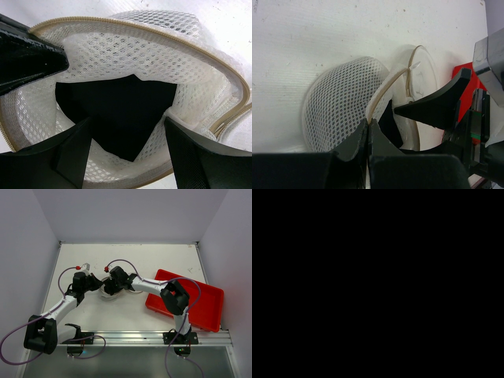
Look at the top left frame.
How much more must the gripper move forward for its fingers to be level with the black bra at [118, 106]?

1 cm

